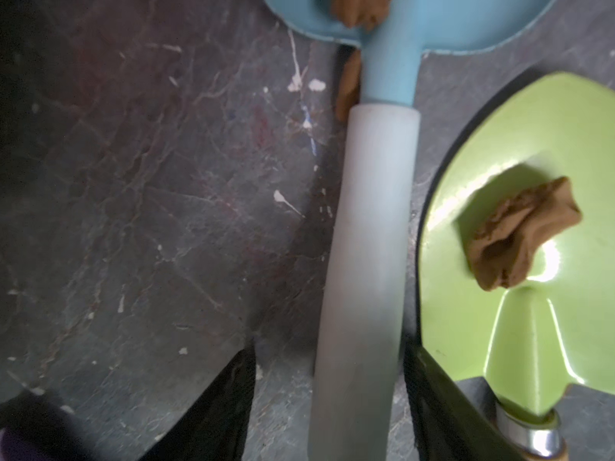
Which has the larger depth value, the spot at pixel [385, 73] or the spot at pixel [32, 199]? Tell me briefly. The spot at pixel [32, 199], by depth.
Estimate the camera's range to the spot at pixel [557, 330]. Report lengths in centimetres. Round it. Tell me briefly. About 8 cm.
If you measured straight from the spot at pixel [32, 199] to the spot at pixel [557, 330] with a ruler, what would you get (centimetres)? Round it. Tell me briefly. Roughly 17 cm in a straight line.
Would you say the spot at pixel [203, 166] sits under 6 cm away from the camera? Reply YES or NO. NO
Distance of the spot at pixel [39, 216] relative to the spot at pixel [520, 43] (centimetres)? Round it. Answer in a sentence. That's roughly 15 cm.
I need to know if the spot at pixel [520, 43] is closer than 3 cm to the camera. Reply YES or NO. NO
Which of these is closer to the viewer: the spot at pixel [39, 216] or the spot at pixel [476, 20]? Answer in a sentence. It's the spot at pixel [476, 20].
